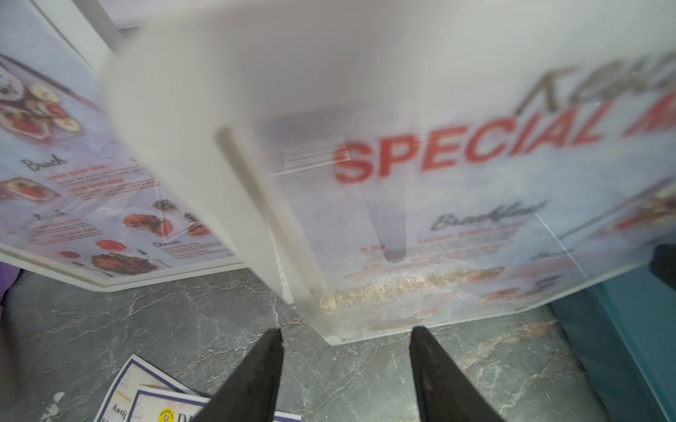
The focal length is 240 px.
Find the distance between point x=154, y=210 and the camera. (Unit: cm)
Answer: Roughly 14.4 cm
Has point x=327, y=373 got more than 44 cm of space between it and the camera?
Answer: No
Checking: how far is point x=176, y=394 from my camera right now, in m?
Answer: Roughly 0.198 m
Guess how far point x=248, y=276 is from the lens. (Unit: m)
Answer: Roughly 0.224 m
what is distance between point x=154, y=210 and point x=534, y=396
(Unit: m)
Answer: Roughly 0.305 m
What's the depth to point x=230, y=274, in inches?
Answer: Roughly 8.9 in
